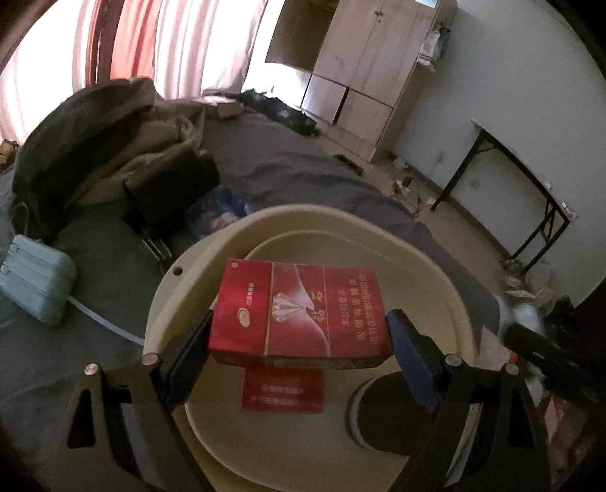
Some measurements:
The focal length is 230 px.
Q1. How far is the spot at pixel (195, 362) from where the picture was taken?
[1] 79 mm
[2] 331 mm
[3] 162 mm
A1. [1] 79 mm

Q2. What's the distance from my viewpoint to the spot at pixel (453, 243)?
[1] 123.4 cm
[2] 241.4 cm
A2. [1] 123.4 cm

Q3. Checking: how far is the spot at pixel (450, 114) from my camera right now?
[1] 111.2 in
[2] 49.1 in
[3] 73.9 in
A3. [2] 49.1 in

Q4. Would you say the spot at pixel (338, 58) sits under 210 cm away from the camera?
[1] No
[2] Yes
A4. [2] Yes

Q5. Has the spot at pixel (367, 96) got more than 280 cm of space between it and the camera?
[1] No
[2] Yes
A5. [1] No

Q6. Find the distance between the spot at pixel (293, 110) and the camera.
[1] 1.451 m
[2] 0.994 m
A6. [1] 1.451 m

